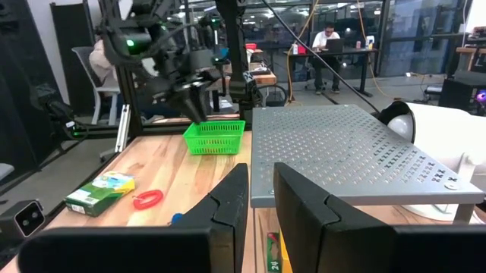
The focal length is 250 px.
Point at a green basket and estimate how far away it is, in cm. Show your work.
Location: (213, 137)
Opposite edges: (184, 138), (241, 136)
Size in the image = sqrt((241 - 184)^2 + (138 - 136)^2) = 57 px
Actual size: about 14.6 cm
Depth = focal length * actual size / size in the image = 250 * 14.6 / 57 = 64.0 cm
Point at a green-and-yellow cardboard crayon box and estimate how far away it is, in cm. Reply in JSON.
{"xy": [92, 199], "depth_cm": 42.9}
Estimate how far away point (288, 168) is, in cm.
9.9
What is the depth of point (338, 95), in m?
4.272
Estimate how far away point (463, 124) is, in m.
0.345
